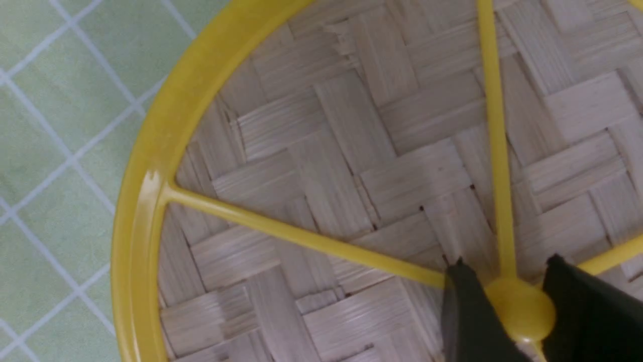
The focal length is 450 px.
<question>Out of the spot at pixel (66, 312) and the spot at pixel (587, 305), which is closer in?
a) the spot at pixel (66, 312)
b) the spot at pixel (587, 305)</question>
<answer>b</answer>
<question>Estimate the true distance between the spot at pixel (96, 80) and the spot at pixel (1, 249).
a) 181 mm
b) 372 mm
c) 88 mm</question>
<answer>c</answer>
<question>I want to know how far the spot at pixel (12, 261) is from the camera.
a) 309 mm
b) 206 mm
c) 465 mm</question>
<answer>b</answer>
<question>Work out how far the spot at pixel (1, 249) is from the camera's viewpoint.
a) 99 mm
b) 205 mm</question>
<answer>b</answer>
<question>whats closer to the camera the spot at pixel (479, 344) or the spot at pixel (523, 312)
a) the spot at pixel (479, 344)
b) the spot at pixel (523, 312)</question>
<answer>a</answer>
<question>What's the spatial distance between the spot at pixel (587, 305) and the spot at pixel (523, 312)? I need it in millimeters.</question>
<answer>20 mm.</answer>
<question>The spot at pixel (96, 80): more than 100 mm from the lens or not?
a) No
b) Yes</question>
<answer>b</answer>
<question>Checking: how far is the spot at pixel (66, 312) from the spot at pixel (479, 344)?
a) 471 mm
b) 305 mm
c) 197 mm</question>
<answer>c</answer>
